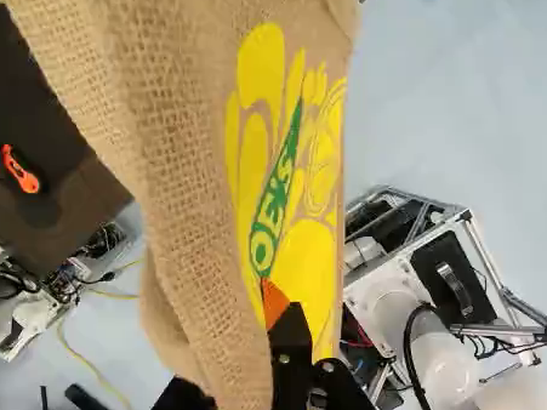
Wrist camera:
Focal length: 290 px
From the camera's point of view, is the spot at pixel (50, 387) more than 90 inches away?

Nope

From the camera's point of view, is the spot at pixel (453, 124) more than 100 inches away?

Nope

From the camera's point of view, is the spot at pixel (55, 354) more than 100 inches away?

Nope

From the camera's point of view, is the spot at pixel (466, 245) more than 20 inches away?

Yep

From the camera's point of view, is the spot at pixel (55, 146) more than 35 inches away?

Nope

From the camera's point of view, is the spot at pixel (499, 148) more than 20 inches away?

Yep

